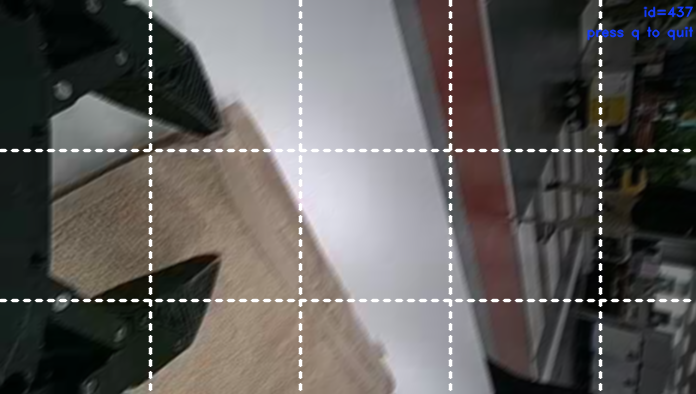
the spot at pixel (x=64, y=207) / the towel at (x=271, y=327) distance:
14 centimeters
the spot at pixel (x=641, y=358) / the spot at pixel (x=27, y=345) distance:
952 centimeters
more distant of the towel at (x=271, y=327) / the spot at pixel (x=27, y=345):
the towel at (x=271, y=327)
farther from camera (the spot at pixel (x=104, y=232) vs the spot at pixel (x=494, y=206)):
the spot at pixel (x=494, y=206)
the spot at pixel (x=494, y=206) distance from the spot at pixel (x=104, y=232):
319 centimeters
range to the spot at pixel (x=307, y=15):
25 centimeters
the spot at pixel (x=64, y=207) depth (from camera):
15 centimeters
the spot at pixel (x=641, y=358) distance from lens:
692 centimeters
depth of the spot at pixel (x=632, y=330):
697 centimeters
